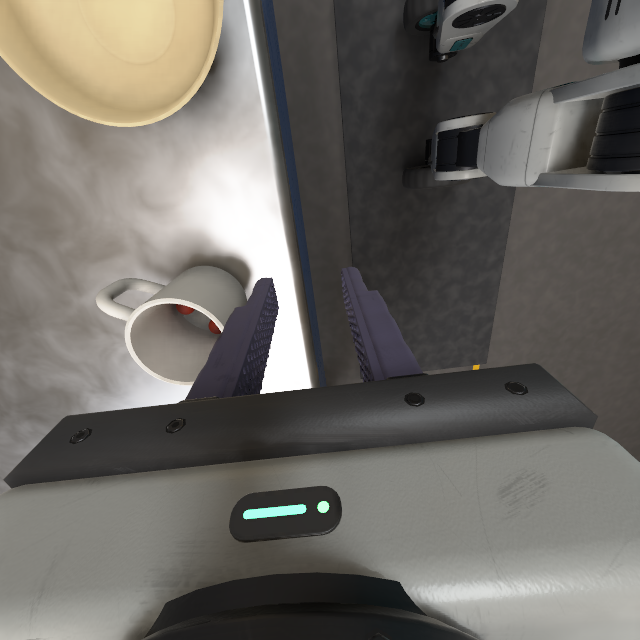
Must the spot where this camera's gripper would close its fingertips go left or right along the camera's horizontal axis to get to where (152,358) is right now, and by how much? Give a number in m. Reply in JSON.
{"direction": "left", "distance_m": 0.133}

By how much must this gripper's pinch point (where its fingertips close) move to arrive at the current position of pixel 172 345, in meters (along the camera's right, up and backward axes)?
(-0.130, -0.045, -0.072)

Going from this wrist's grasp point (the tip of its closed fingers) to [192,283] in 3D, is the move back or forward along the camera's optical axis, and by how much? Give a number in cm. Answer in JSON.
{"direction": "forward", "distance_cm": 4.0}

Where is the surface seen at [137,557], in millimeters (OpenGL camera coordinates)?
(-29, -38, -48)

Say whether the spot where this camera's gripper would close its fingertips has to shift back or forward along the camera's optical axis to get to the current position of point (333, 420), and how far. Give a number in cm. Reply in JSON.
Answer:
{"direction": "back", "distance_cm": 13.8}

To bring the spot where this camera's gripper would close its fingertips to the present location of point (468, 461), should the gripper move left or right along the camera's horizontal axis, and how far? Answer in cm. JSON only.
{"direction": "right", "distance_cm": 3.5}

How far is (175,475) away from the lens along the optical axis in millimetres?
60

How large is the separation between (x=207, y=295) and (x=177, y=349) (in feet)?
0.25

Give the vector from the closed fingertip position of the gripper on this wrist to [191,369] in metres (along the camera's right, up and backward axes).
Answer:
(-0.106, -0.065, -0.058)

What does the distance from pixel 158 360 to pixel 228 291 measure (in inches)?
3.27

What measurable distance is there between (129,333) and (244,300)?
10.4 cm

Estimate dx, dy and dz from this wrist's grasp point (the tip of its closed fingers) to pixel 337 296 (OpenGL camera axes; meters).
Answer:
(0.080, 0.076, -1.034)

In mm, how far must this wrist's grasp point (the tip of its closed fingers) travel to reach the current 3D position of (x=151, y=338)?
152

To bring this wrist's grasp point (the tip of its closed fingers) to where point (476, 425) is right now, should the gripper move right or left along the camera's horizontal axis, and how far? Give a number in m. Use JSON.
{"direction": "right", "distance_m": 0.040}

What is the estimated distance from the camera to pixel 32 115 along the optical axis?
0.24m

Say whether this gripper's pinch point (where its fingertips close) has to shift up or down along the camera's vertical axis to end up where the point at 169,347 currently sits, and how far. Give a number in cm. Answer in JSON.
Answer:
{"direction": "down", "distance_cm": 4.7}

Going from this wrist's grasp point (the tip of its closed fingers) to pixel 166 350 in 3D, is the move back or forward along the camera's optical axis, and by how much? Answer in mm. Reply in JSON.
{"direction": "forward", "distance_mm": 62}

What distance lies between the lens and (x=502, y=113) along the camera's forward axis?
0.46 meters

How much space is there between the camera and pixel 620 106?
1.052 ft

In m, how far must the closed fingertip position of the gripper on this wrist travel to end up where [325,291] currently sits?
1.03
